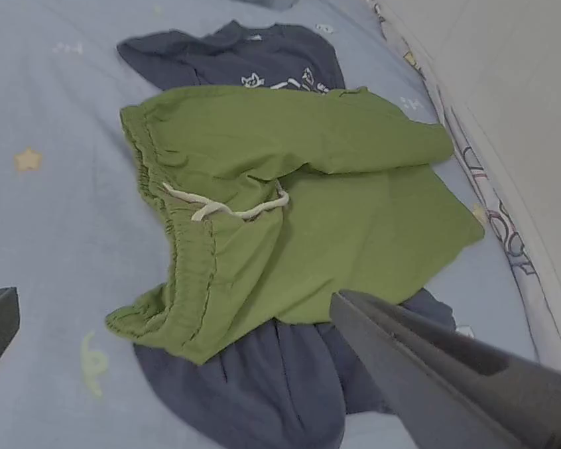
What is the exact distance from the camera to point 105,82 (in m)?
0.41

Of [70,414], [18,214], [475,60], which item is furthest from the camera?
[475,60]

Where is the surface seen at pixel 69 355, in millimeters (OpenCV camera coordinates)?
(-162, 117, 249)

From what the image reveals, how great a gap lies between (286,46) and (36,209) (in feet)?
1.57

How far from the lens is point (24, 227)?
10.90 inches

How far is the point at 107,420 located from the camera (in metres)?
0.24

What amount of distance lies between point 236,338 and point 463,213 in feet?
1.18

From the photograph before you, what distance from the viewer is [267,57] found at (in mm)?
529

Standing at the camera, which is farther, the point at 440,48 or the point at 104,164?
the point at 440,48

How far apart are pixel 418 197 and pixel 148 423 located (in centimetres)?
38.8

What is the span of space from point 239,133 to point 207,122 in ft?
0.14

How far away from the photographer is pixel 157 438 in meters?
0.25

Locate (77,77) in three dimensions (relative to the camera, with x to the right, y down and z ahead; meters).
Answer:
(-0.282, -0.200, 0.395)

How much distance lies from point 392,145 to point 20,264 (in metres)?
0.46

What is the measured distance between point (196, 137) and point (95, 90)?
176mm

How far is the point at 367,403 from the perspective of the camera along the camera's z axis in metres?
0.29

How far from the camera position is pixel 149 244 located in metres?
0.32

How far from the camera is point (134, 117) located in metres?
0.36

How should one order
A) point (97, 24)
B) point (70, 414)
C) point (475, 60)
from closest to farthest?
point (70, 414)
point (97, 24)
point (475, 60)

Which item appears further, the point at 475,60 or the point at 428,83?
the point at 428,83

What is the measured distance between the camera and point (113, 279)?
293 millimetres

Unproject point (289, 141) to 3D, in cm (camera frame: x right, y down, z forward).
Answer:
(1.2, -9.0, 38.3)
